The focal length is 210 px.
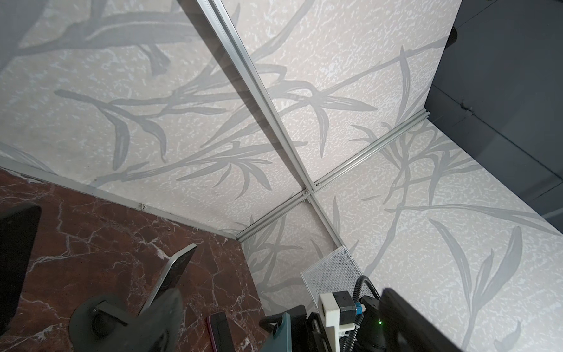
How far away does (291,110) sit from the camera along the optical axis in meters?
0.569

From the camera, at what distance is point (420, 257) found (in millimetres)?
739

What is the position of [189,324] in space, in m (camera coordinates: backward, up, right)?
(-0.458, -0.300, -0.200)

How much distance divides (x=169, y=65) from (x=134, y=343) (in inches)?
15.77

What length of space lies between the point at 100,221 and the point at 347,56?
0.630 meters

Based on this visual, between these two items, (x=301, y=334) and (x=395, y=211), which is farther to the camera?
(x=395, y=211)

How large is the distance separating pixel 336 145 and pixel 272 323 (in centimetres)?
61.2

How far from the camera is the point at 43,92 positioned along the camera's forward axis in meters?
0.311

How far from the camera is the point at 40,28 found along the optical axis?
10.53 inches

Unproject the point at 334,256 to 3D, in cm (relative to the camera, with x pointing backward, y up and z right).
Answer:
(-75.9, -26.8, 18.8)

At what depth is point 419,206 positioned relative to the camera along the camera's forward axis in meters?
0.796

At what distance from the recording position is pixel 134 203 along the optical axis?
53.0cm

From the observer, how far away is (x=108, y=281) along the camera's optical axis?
36.0 centimetres

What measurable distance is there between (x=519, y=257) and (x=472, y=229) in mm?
126

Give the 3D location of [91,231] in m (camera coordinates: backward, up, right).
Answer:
(-0.380, -0.093, -0.341)

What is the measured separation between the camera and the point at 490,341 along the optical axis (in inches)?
24.09

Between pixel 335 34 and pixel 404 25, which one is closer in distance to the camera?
pixel 335 34

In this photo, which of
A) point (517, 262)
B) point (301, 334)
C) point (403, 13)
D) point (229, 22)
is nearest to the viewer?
point (229, 22)

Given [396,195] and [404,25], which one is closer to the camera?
[404,25]

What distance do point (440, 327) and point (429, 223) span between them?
0.994 ft

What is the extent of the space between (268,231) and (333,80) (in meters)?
0.641

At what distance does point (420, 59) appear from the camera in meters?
0.656

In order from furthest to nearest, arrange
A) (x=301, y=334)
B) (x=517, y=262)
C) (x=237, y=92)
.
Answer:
(x=517, y=262) > (x=237, y=92) > (x=301, y=334)
